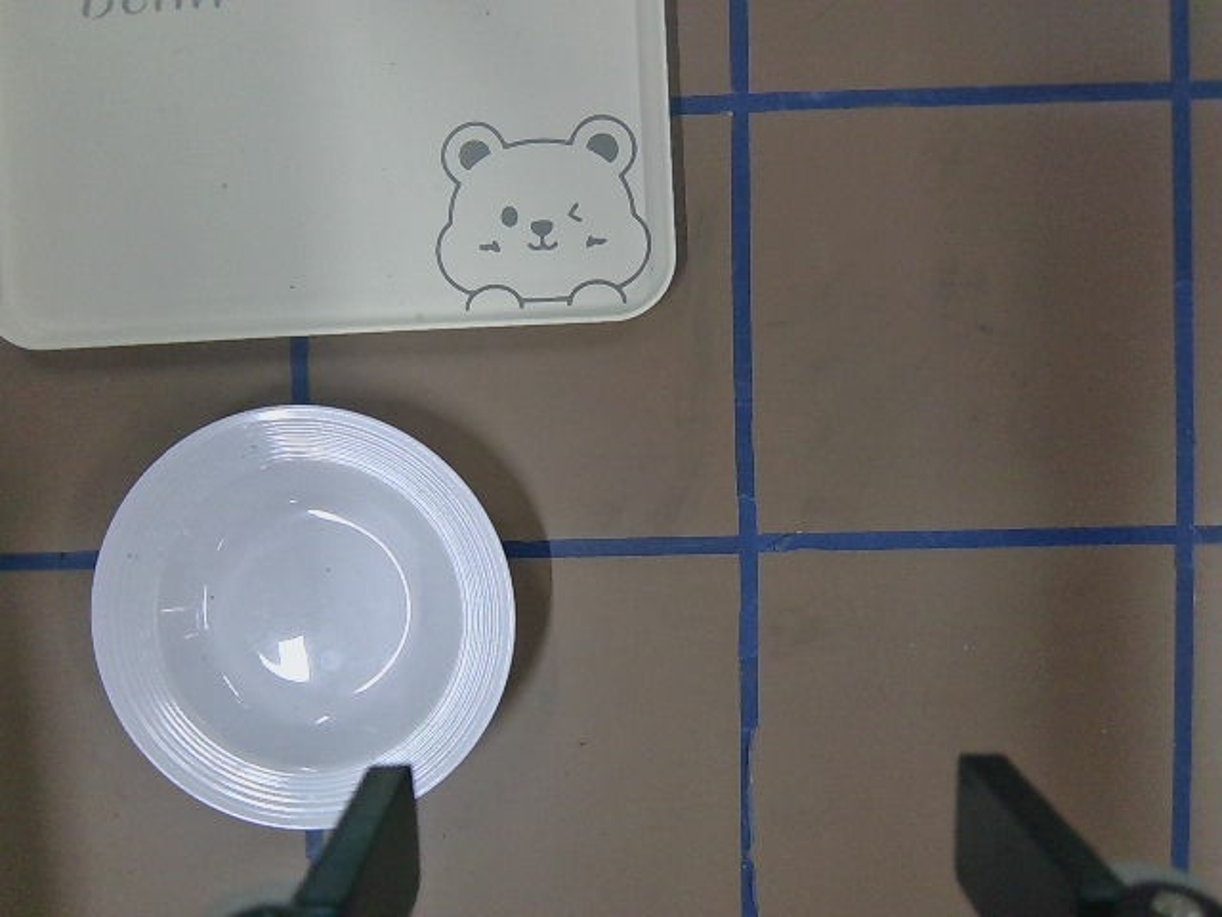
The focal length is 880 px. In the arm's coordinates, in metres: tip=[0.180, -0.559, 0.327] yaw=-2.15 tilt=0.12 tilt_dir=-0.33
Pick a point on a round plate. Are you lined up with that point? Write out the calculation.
Round plate: pixel (302, 593)
Where the gripper would land: (658, 578)
Error right in the image ≈ -0.195 m
Error up in the image ≈ -0.003 m
Image right, in the arm's axes = (cos(yaw), sin(yaw)) = (cos(-2.15), sin(-2.15)) = (-0.547, -0.837)
Image up, in the arm's axes = (-sin(yaw), cos(yaw)) = (0.837, -0.547)
Move = error right × image right + error up × image up = -0.195 × (-0.547, -0.837) + (-0.003) × (0.837, -0.547) = (0.104, 0.165) m
Goal = tip + move = (0.180, -0.559) + (0.104, 0.165) = (0.284, -0.394) m
Distance to move = √(0.104² + 0.165²) = 0.195 m
Lined up (within 0.02 m)? 0.195 ≥ 0.02, so no
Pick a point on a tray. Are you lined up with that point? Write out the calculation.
Tray: pixel (226, 167)
Where the gripper would land: (658, 578)
Error right in the image ≈ -0.229 m
Error up in the image ≈ 0.228 m
Image right, in the arm's axes = (cos(yaw), sin(yaw)) = (cos(-2.15), sin(-2.15)) = (-0.547, -0.837)
Image up, in the arm's axes = (-sin(yaw), cos(yaw)) = (0.837, -0.547)
Move = error right × image right + error up × image up = -0.229 × (-0.547, -0.837) + 0.228 × (0.837, -0.547) = (0.316, 0.067) m
Goal = tip + move = (0.180, -0.559) + (0.316, 0.067) = (0.496, -0.492) m
Distance to move = √(0.316² + 0.067²) = 0.323 m
Lined up (within 0.02 m)? 0.323 ≥ 0.02, so no
